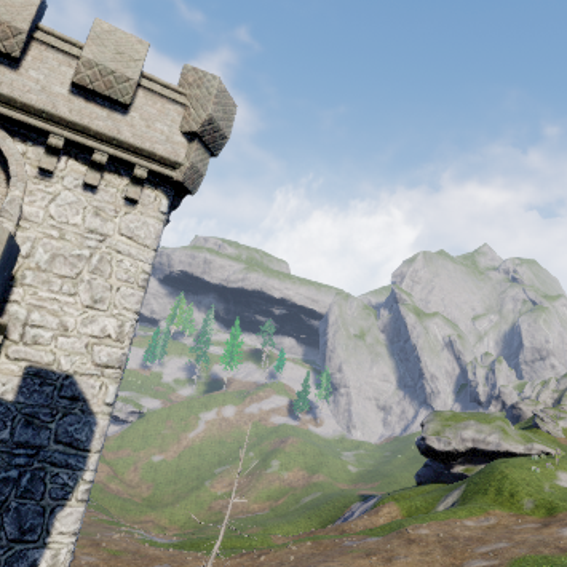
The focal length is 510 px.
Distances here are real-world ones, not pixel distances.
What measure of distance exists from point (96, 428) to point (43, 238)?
456 centimetres

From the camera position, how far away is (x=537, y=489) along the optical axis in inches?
1470

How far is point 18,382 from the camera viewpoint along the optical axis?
39.0 ft

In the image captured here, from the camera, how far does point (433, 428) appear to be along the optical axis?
5387cm

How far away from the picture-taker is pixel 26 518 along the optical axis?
11623 millimetres

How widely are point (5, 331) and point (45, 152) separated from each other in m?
4.24

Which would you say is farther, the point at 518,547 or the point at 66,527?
the point at 518,547

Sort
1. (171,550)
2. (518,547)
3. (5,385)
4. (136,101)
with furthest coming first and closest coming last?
(171,550)
(518,547)
(136,101)
(5,385)

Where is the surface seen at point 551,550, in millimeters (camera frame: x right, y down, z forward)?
(14375, 14088, 26765)

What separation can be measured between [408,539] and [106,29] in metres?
31.1

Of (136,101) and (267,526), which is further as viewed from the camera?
(267,526)

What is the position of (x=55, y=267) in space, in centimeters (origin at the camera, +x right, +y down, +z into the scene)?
(-523, -44, 1254)

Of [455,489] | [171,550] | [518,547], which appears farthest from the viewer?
[455,489]

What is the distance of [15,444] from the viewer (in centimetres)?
1172

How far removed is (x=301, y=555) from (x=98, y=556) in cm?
1140

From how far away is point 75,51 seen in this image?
1290 cm

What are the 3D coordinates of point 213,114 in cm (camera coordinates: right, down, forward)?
(-185, -467, 1394)

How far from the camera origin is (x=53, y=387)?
12.2 m

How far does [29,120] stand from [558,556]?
29.8 m

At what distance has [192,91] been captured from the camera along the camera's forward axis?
558 inches

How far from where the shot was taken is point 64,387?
40.3 feet

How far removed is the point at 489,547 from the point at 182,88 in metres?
28.6

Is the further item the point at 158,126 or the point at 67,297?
the point at 158,126
